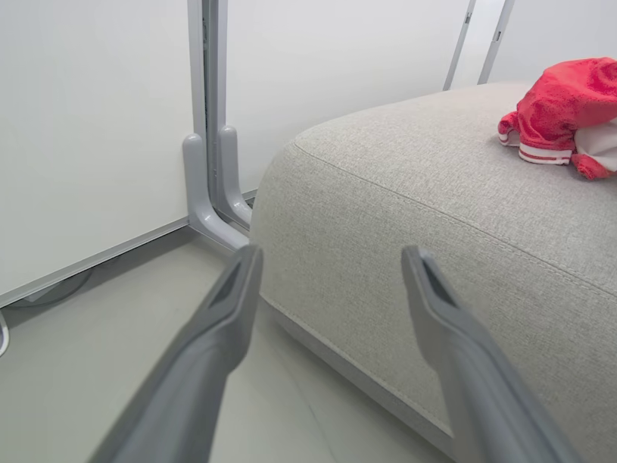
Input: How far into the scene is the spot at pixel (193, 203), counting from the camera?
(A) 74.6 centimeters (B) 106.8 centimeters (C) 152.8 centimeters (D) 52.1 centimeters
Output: (A) 74.6 centimeters
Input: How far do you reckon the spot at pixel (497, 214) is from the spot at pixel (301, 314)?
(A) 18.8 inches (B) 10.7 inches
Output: (B) 10.7 inches
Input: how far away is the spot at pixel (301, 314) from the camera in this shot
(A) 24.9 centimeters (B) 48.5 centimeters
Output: (B) 48.5 centimeters
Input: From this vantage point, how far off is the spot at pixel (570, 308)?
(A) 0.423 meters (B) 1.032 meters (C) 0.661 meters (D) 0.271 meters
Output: (D) 0.271 meters
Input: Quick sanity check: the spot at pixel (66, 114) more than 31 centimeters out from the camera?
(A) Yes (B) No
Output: (A) Yes
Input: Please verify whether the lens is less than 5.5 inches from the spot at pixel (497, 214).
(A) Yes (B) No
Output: (B) No
